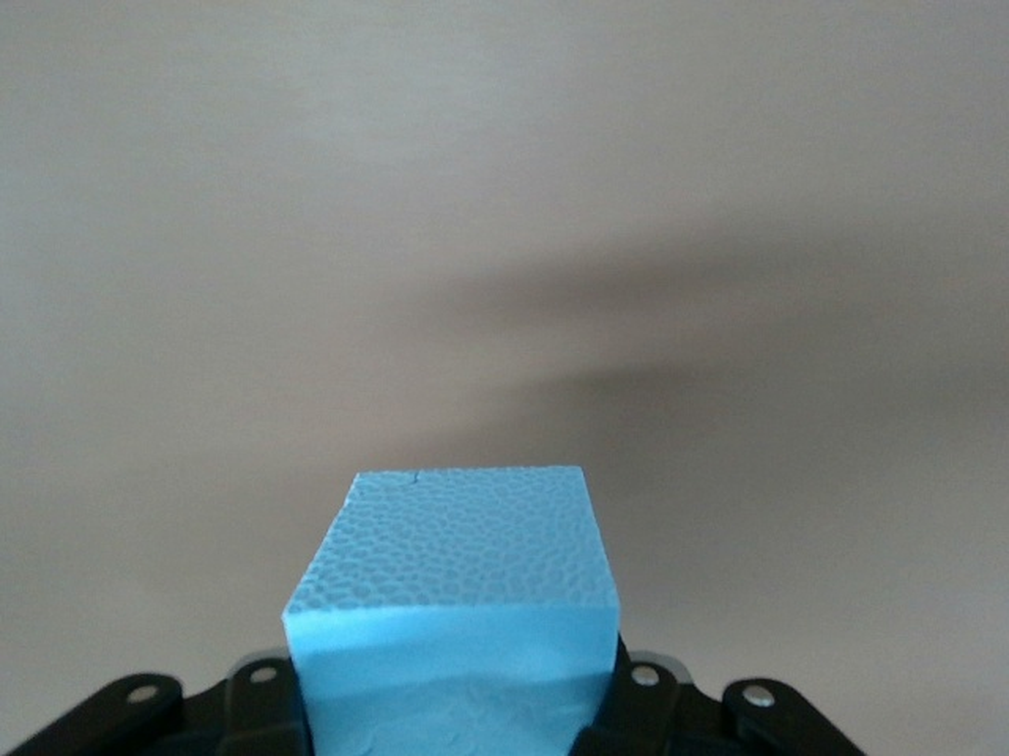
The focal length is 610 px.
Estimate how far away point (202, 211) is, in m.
0.309
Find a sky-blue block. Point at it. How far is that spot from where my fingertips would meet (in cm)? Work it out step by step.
Where the fingertips would meet: pixel (471, 615), depth ≈ 16.4 cm
Sky-blue block: pixel (453, 610), depth ≈ 10.4 cm
Forward = object depth - fingertip depth = 10.4 - 16.4 = -6.0 cm
Right of the fingertips ≈ 0.1 cm
Down from the fingertips ≈ -2.4 cm
Distance = √(forward² + right² + down²) = √((-6.0)² + 0.1² + (-2.4)²) = 6.5 cm
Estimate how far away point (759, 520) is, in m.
0.367
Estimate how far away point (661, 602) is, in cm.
39.0
